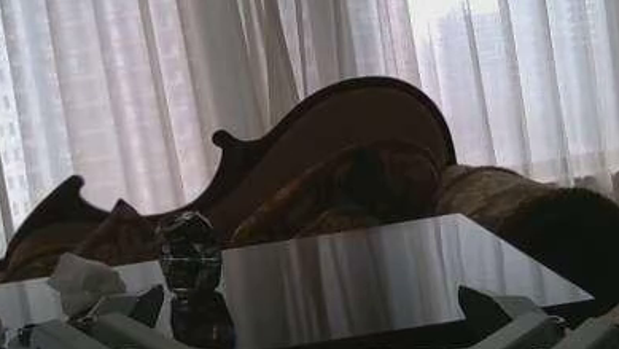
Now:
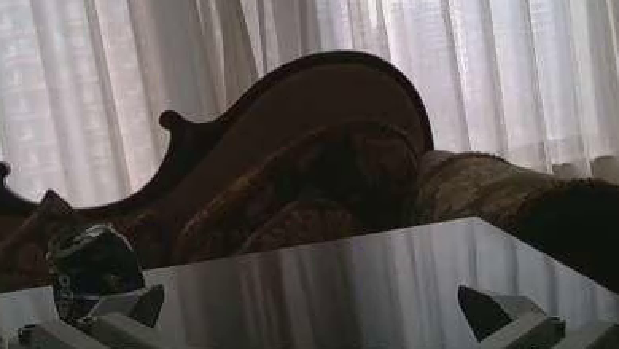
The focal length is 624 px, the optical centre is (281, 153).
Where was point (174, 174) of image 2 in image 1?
[225, 186]
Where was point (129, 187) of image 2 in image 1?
[184, 196]
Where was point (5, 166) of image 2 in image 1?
[80, 179]
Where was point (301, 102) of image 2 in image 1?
[336, 123]
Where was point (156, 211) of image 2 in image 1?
[210, 218]
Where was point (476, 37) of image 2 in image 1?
[500, 60]
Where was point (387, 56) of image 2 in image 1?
[416, 79]
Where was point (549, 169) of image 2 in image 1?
[571, 182]
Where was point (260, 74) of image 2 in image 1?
[300, 96]
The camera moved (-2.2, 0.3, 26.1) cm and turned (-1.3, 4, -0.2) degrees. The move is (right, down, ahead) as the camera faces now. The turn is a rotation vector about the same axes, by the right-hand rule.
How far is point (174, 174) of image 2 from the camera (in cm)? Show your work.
Same point in image 1: (225, 186)
Lens distortion: small
Without the rotation = (225, 186) rotated by (1.3, -4, 0.2) degrees = (181, 172)
Shift in x = 181 - 174 = 7 px, too small to triangulate
Estimated depth ≈ 194.1 cm
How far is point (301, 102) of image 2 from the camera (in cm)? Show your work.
Same point in image 1: (336, 123)
Lens distortion: small
Without the rotation = (336, 123) rotated by (1.3, -4, 0.2) degrees = (292, 109)
Shift in x = 292 - 301 = -9 px, too small to triangulate
Estimated depth ≈ 188.4 cm
